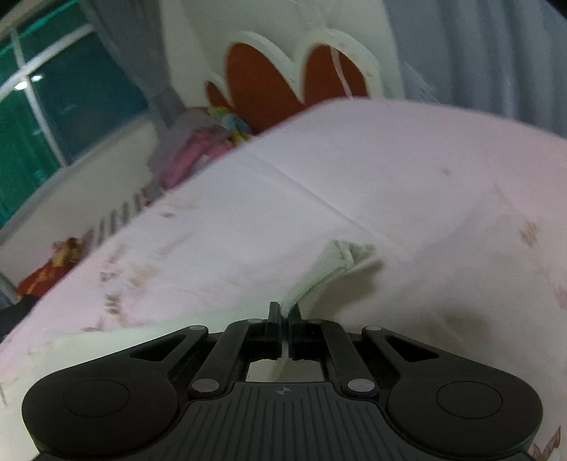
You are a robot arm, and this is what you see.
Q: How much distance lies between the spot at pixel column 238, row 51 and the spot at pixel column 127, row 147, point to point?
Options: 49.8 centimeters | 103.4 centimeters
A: 103.4 centimeters
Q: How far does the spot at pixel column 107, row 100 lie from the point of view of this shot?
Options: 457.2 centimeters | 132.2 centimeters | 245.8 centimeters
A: 132.2 centimeters
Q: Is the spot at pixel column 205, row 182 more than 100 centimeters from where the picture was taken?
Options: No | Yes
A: No
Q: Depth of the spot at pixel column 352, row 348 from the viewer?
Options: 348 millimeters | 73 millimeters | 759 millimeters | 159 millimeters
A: 73 millimeters
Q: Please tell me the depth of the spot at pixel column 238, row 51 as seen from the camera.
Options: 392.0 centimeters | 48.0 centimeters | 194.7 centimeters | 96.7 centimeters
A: 96.7 centimeters
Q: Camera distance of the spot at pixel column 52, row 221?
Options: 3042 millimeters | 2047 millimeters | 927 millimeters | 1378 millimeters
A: 1378 millimeters
